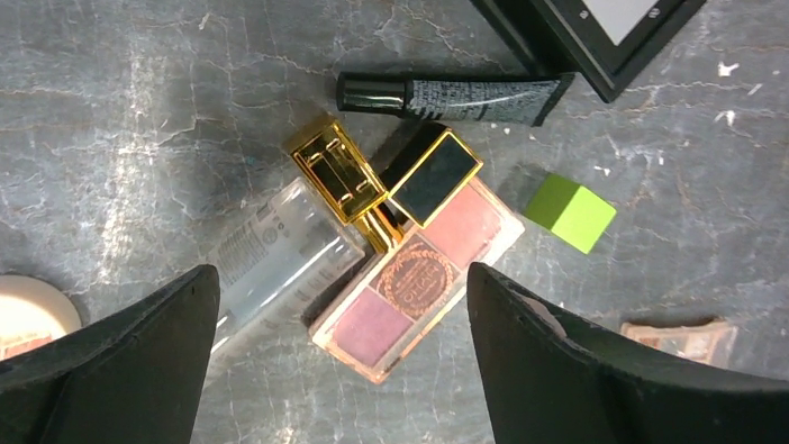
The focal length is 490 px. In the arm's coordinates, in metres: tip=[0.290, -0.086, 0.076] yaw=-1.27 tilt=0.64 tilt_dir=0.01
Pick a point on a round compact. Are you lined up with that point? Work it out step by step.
Round compact: at (12, 314)
Where the gripper would land if lowered vertically: (325, 246)
Offset right in the picture ≈ -0.117 m
Offset up in the picture ≈ -0.027 m
Picture right, in the arm's axes = (cos(yaw), sin(yaw)) = (cos(-1.27), sin(-1.27)) = (0.296, -0.955)
Picture up, in the arm's axes = (-sin(yaw), cos(yaw)) = (0.955, 0.296)
Move = offset right × picture right + offset up × picture up = -0.117 × (0.296, -0.955) + (-0.027) × (0.955, 0.296) = (-0.060, 0.104) m
Goal = tip + move = (0.290, -0.086) + (-0.060, 0.104) = (0.230, 0.018) m
Distance to move = √((-0.060)² + 0.104²) = 0.120 m
Lined up (within 0.02 m)? 0.120 ≥ 0.02, so no
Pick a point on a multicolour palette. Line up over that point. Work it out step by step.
Multicolour palette: at (407, 289)
Where the gripper would land if lowered vertically: (325, 246)
Offset right in the picture ≈ 0.043 m
Offset up in the picture ≈ -0.034 m
Picture right, in the arm's axes = (cos(yaw), sin(yaw)) = (cos(-1.27), sin(-1.27)) = (0.296, -0.955)
Picture up, in the arm's axes = (-sin(yaw), cos(yaw)) = (0.955, 0.296)
Move = offset right × picture right + offset up × picture up = 0.043 × (0.296, -0.955) + (-0.034) × (0.955, 0.296) = (-0.020, -0.051) m
Goal = tip + move = (0.290, -0.086) + (-0.020, -0.051) = (0.270, -0.137) m
Distance to move = √((-0.020)² + (-0.051)²) = 0.055 m
Already lined up (within 0.02 m)? 0.055 ≥ 0.02, so no
